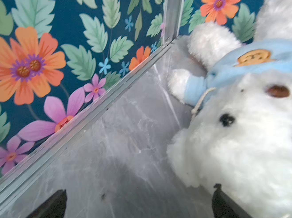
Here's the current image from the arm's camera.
Question: In the hand cam, gripper up or down to aim squarely at the bunny near [258, 152]?
Answer: up

Question: Is the bunny near [258, 152] on the gripper's right or left side?
Answer: right

Question: Given the gripper's current pointing direction, how far ahead of the fingertips is the bunny near [258, 152]?
Answer: 2.3cm

